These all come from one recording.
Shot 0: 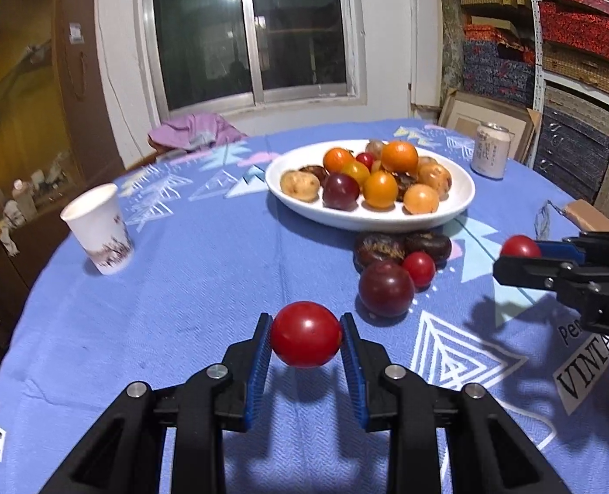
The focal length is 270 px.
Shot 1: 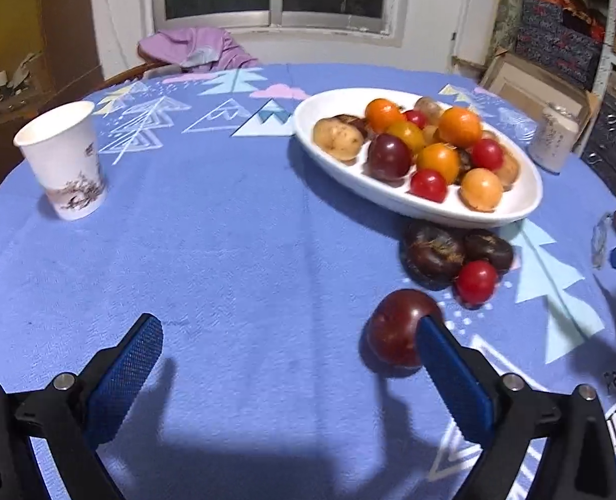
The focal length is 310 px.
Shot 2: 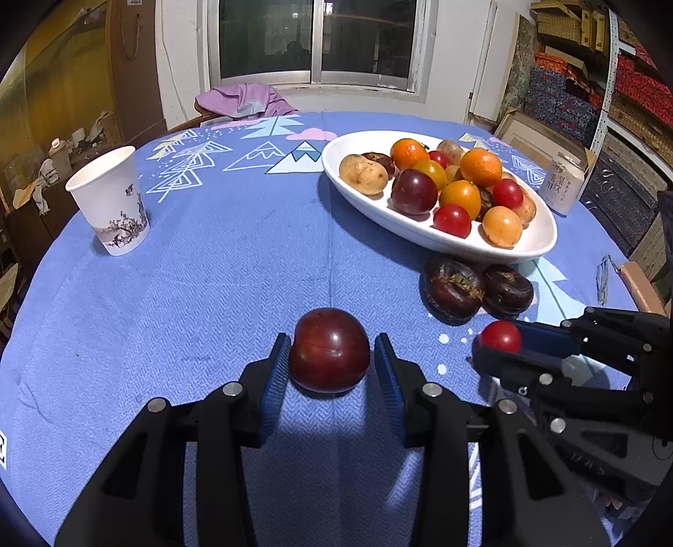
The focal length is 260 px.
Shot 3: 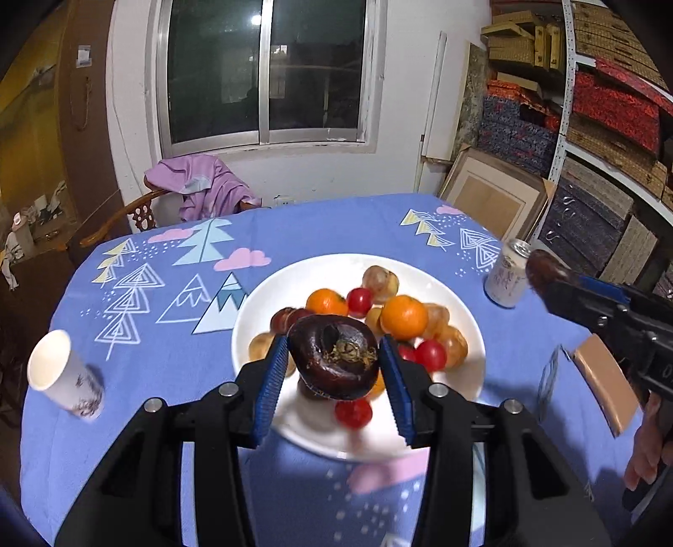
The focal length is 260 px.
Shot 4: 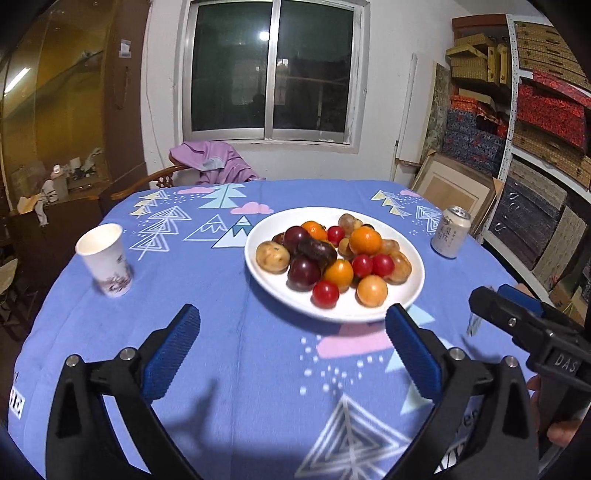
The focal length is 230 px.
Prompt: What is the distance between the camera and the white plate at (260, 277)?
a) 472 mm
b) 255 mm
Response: b

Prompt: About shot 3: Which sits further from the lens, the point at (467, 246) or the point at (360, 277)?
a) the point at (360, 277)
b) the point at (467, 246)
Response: b

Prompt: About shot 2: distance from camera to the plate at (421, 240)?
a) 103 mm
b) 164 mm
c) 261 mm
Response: b

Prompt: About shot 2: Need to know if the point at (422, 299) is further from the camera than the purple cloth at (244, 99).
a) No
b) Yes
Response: a

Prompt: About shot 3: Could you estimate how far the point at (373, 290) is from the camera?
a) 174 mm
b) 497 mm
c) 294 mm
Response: c

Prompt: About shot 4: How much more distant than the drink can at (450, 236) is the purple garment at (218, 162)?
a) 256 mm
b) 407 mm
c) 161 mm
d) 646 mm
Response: d

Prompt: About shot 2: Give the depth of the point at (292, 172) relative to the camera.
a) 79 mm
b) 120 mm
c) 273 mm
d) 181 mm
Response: c

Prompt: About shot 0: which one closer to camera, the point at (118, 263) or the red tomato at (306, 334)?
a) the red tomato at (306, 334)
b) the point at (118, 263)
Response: a

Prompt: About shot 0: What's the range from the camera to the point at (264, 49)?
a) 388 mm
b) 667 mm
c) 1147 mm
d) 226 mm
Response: c

